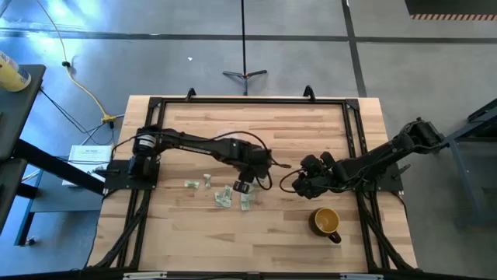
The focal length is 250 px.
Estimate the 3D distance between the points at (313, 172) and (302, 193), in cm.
8.9
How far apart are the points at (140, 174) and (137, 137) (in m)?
0.257
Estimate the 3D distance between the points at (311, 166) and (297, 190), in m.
0.102
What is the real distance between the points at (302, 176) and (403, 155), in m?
0.329
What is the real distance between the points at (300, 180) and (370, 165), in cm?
24.6
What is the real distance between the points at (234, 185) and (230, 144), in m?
0.206
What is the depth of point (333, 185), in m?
0.758
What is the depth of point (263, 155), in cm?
75.5
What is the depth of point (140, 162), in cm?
83.2
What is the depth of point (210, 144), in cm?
72.0
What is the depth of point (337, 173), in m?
0.745
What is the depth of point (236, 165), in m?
0.756
